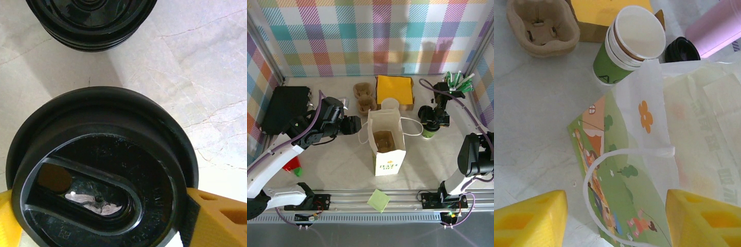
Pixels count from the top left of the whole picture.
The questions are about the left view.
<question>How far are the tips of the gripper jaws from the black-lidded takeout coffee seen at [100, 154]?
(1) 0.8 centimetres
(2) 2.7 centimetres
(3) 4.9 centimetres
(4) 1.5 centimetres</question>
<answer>2</answer>
